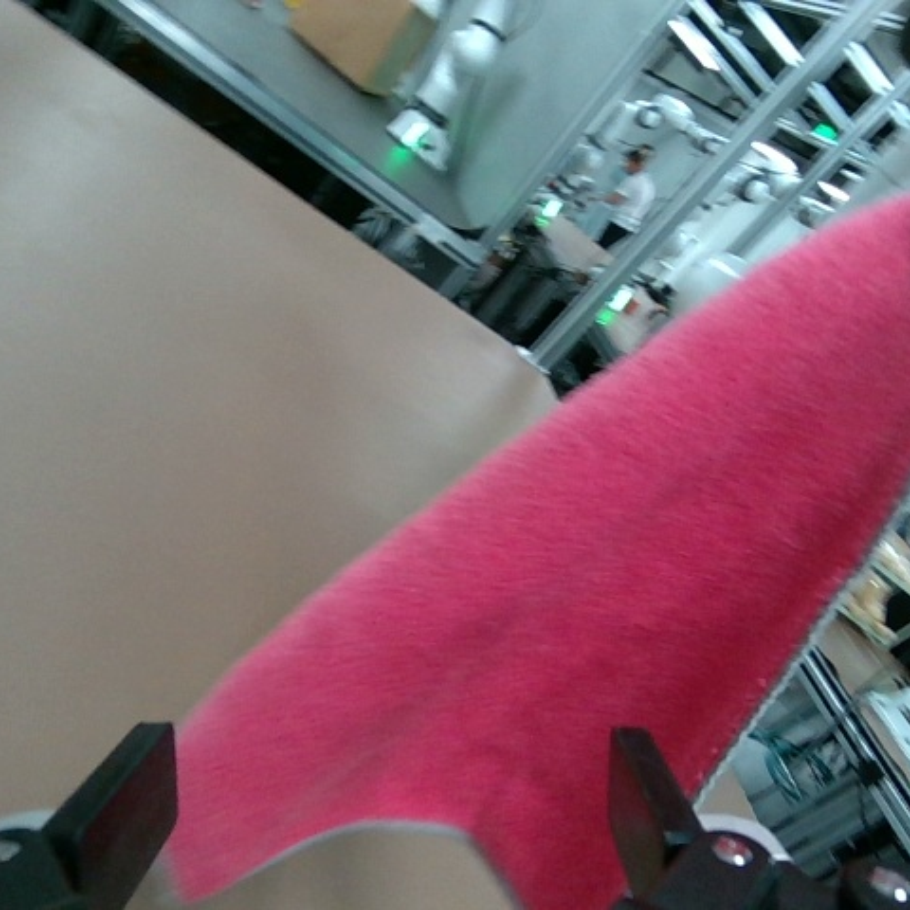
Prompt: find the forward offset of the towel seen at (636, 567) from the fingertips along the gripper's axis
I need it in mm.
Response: Approx. 53 millimetres.

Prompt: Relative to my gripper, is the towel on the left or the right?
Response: Right.

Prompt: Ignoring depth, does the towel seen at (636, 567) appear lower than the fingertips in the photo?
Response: No.

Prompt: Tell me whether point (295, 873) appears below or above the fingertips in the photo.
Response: Below.

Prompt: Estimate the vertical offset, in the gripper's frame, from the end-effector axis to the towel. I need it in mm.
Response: Up: 27 millimetres.

